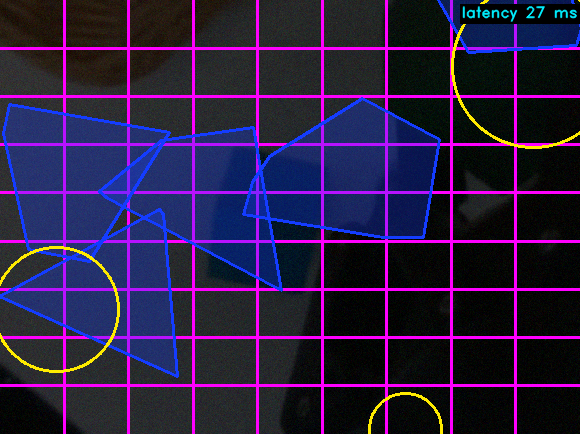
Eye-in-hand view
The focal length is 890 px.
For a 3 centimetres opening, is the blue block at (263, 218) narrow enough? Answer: No
